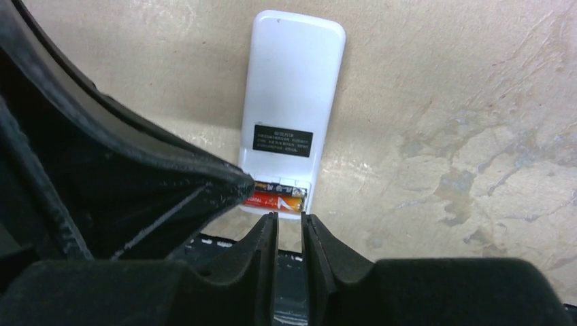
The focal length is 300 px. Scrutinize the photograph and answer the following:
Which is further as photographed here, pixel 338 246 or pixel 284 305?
pixel 284 305

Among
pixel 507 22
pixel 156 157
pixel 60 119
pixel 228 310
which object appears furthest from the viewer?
pixel 507 22

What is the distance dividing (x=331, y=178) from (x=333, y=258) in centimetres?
13.2

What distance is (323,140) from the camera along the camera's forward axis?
189 mm

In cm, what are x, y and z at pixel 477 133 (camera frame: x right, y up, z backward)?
(12.7, 2.3, -20.2)

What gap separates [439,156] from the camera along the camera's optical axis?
0.208 meters

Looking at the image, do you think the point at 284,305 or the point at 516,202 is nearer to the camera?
the point at 516,202

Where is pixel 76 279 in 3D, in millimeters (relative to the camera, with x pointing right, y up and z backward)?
(-24, -13, -32)

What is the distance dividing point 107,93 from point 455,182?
0.252 metres

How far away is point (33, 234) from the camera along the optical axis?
7.4cm

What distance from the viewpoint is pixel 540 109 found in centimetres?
19.5

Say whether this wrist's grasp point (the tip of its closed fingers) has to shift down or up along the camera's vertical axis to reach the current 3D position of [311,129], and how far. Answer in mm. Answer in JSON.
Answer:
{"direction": "up", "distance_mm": 50}

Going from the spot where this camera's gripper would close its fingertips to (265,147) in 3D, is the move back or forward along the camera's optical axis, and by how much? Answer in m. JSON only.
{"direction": "forward", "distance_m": 0.042}

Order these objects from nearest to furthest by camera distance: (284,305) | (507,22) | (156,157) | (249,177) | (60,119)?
(60,119) → (156,157) → (249,177) → (507,22) → (284,305)

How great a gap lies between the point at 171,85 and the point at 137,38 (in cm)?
3.4

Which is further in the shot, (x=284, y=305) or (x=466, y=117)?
(x=284, y=305)

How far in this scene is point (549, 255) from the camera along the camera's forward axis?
23.5 centimetres

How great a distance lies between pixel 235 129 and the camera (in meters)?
0.205

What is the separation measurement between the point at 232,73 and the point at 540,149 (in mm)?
219

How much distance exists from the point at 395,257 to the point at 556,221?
12.4cm

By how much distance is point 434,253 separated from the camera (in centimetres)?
23.7

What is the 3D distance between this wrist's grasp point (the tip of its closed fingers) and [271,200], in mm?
62

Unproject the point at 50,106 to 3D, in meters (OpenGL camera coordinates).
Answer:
(-0.057, 0.014, -0.068)

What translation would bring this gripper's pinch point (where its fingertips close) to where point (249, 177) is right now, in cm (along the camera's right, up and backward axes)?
(-2.1, 2.1, -0.5)

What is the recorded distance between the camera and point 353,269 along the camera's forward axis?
78mm

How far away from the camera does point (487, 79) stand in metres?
0.189

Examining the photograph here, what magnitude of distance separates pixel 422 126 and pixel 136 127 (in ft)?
0.568
